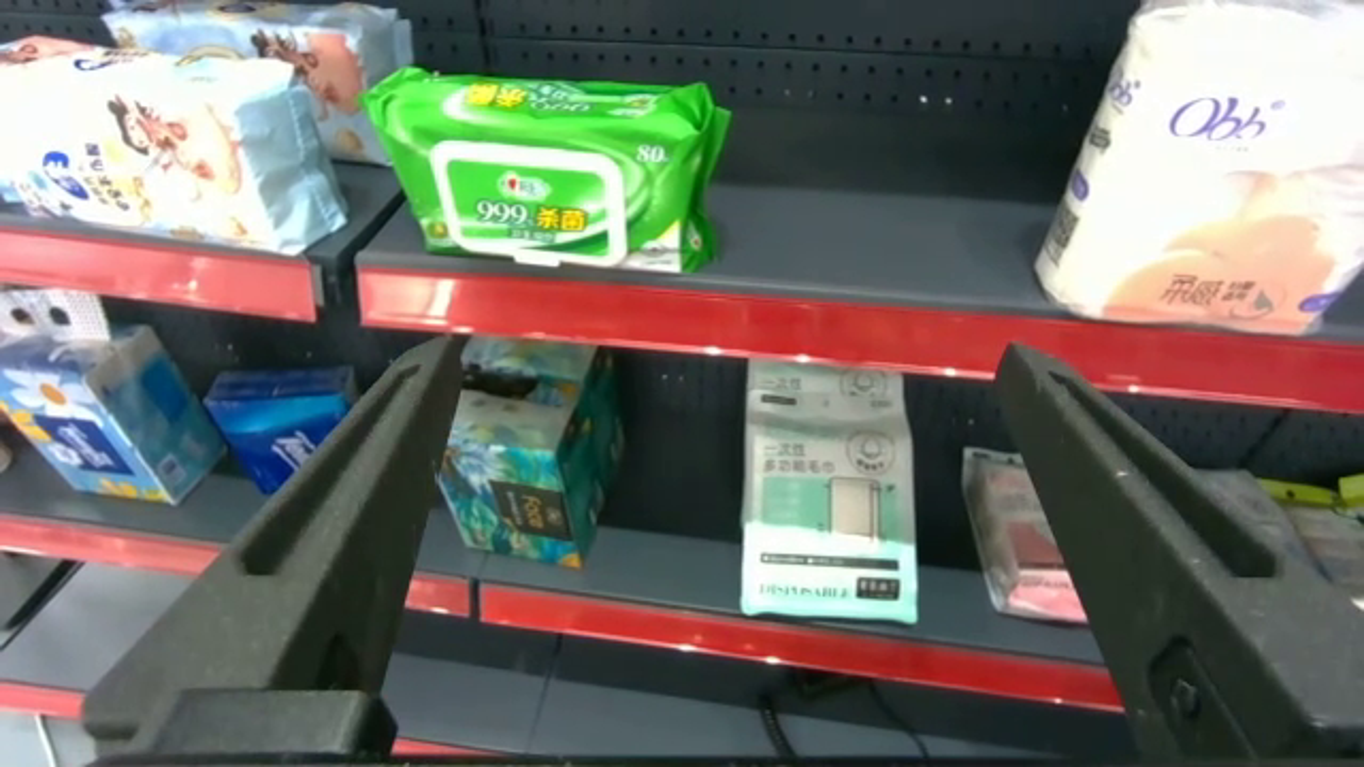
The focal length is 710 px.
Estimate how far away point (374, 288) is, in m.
0.456
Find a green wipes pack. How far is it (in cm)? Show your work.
Location: (550, 169)
Opposite edges: (396, 162), (709, 179)
Size in the image = √((709 − 396)² + (179 − 162)²) = 313 px
Real size ≈ 18.1 cm
Depth = focal length × real size ÷ size in the image = 710 × 18.1 ÷ 313 = 41.1 cm
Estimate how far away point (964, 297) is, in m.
0.425
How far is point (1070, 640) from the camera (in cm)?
68.3
